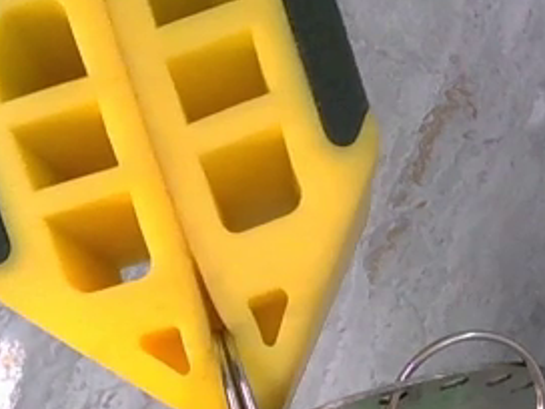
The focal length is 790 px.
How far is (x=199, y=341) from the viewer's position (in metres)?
0.092

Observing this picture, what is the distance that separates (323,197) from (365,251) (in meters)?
0.241

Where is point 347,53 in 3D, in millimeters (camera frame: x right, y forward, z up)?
(9, 92, 18)

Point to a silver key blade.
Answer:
(509, 403)

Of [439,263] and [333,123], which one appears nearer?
[333,123]

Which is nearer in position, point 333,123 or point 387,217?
point 333,123

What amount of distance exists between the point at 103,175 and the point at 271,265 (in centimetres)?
2.2

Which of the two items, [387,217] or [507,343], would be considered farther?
[387,217]

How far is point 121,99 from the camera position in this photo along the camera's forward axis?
3.51 inches

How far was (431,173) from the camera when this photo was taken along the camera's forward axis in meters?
0.352

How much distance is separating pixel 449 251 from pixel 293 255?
249 millimetres

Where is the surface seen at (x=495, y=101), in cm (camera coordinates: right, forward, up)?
(10.7, 37.6, 5.0)

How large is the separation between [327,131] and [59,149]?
32 mm

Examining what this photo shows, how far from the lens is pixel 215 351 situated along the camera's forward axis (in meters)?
0.093

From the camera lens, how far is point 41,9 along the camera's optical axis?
0.090 m

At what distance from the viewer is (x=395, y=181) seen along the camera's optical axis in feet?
1.148

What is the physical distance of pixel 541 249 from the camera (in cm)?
33.2

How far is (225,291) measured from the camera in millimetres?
92
